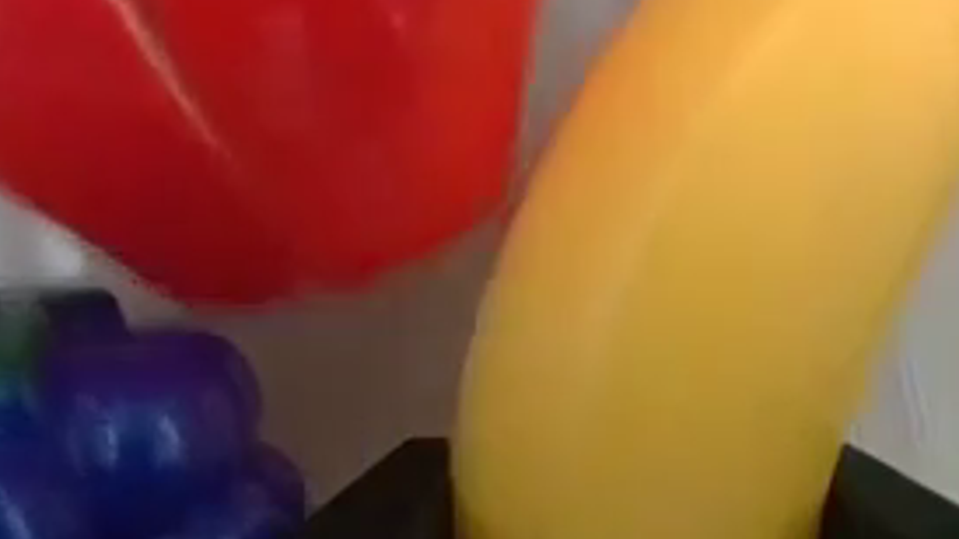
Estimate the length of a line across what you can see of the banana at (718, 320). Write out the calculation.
Physical size ≈ 3.1 cm
Edge pixels: (500, 264), (870, 360)
Size in the image = √((870 − 500)² + (360 − 264)²) = 382 px
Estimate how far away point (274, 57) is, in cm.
8.0
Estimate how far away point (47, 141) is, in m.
0.08
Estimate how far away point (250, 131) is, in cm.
8.2
